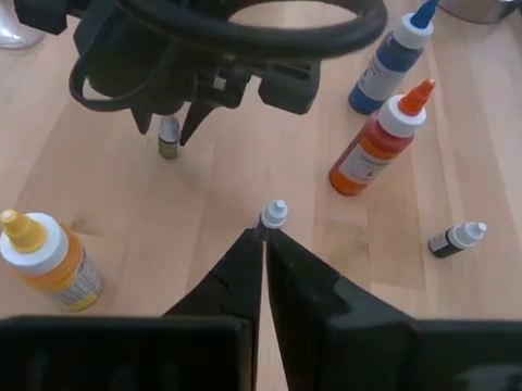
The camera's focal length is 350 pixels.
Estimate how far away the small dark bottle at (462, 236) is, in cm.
26.1
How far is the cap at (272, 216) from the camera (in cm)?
25.7
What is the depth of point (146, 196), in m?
0.283
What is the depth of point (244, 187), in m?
0.300
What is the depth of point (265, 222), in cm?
25.7
